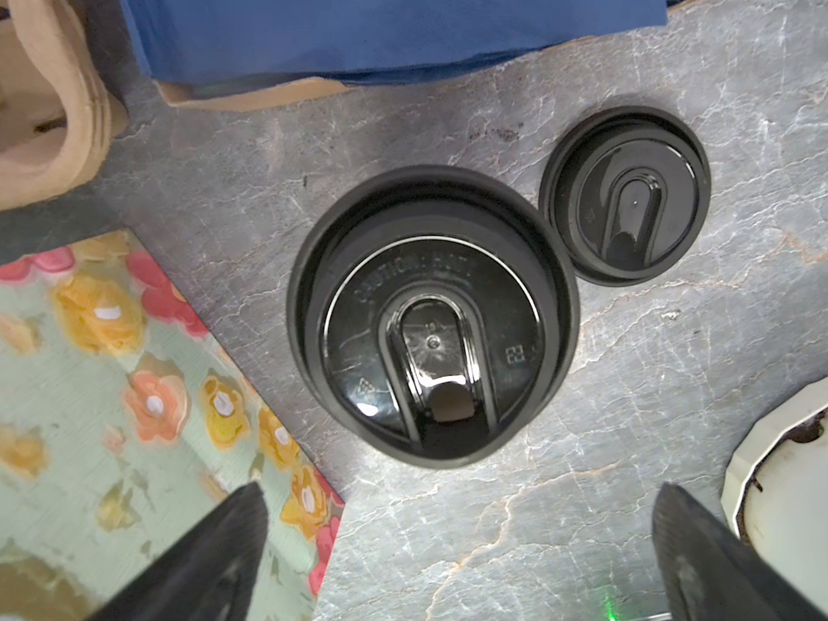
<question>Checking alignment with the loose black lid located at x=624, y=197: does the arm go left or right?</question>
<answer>Right!</answer>
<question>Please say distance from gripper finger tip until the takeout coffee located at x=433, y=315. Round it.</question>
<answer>Close to 4 cm.</answer>
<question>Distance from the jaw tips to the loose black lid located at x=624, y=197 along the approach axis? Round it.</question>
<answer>About 14 cm, forward only.</answer>
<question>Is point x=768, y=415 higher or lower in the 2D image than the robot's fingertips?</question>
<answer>In the 2D image, point x=768, y=415 appears higher than the robot's fingertips.</answer>
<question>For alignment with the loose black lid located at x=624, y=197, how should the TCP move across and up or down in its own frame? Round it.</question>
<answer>Shift 9 cm right and 2 cm up.</answer>
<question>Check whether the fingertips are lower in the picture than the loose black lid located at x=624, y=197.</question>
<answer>Yes.</answer>
